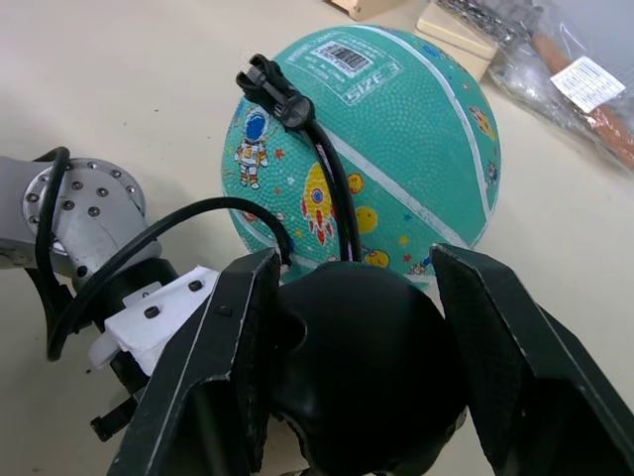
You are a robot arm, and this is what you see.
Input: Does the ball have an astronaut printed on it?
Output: Yes, there is an astronaut printed on the ball.
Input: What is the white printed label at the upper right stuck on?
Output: A clear plastic bag
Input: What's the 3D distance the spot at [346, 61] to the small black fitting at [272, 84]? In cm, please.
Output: roughly 5.0 cm
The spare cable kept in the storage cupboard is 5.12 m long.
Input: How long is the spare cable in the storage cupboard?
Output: The spare cable is 5.12 m long.
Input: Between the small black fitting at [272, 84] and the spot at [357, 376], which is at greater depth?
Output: the small black fitting
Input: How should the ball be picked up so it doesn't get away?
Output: Grip it evenly on both sides so it doesn't roll
